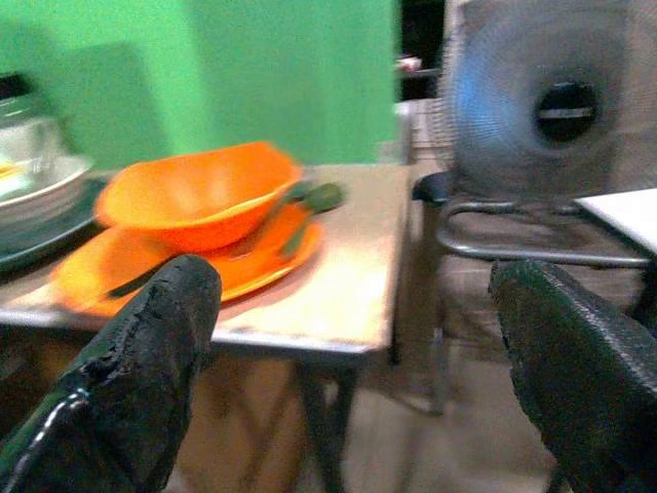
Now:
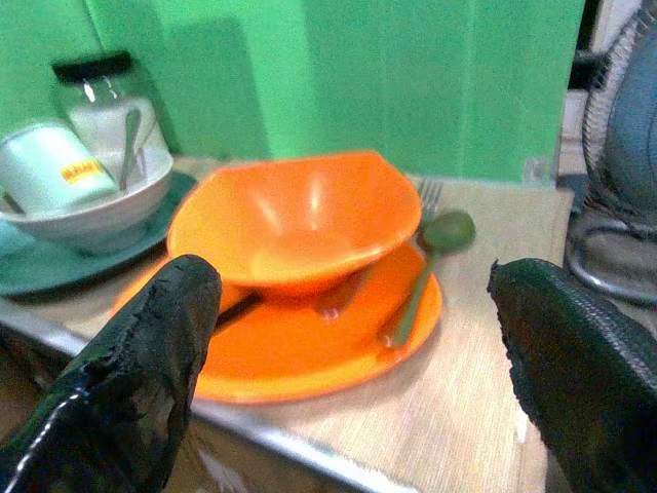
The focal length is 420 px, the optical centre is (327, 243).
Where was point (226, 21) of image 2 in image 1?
[121, 46]
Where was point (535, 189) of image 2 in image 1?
[386, 165]
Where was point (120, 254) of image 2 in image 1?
[46, 241]
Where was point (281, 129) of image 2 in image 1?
[181, 138]
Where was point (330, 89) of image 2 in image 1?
[221, 101]
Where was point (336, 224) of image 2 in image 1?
[237, 201]
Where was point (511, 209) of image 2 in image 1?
[371, 180]
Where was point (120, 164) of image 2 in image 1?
[32, 171]
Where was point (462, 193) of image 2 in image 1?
[335, 174]
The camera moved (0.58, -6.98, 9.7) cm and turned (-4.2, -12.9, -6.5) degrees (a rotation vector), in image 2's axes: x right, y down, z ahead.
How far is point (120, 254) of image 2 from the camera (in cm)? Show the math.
Same point in image 1: (46, 241)
Lens distortion: small
Corrected for the turn = (46, 241) rotated by (4.2, 12.9, 6.5) degrees = (169, 189)
Parallax in y = 189 - 254 = -65 px
Pixels from centre = 189 - 243 = -54 px
Depth = (focal length × move down - pixels from centre × move ahead) / parallax = (420 × (-6.98) - (-54) × 9.7) / (-65) = (-2931.6 - (-523.8)) / (-65) = -2407.8 / (-65) = 37.0 cm
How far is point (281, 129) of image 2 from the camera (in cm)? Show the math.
Same point in image 1: (181, 138)
Lens distortion: small
Corrected for the turn = (181, 138) rotated by (4.2, 12.9, 6.5) degrees = (293, 100)
Parallax in y = 100 - 129 = -29 px
Pixels from centre = 100 - 243 = -143 px
Depth = (focal length × move down - pixels from centre × move ahead) / parallax = (420 × (-6.98) - (-143) × 9.7) / (-29) = (-2931.6 - (-1387.1)) / (-29) = -1544.5 / (-29) = 53.3 cm
